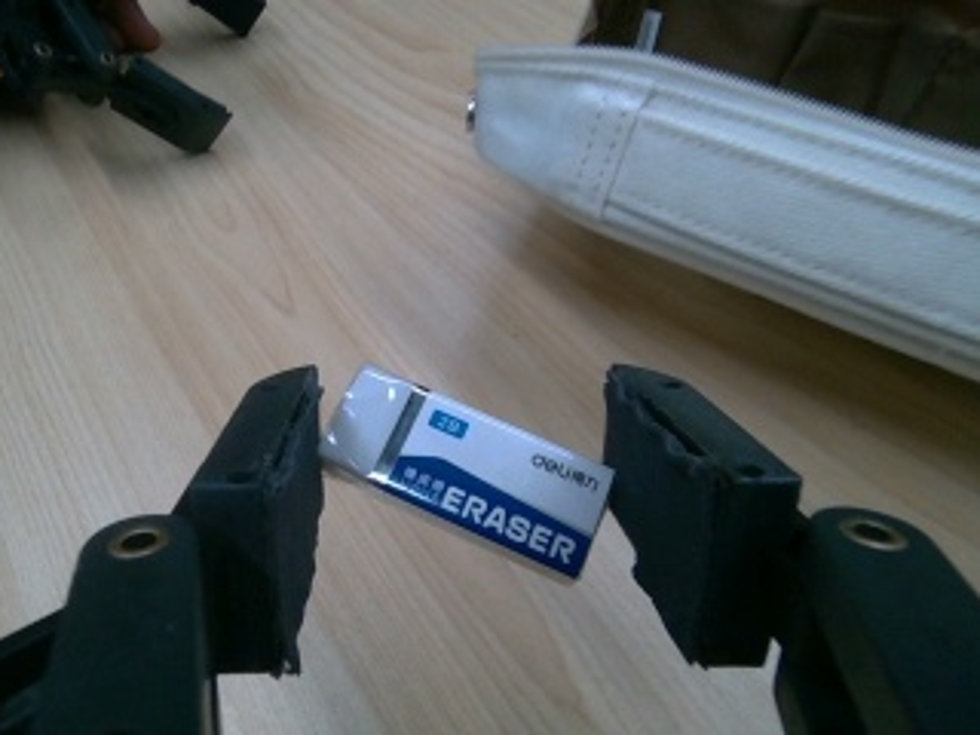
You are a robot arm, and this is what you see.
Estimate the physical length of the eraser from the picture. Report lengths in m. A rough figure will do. 0.04 metres
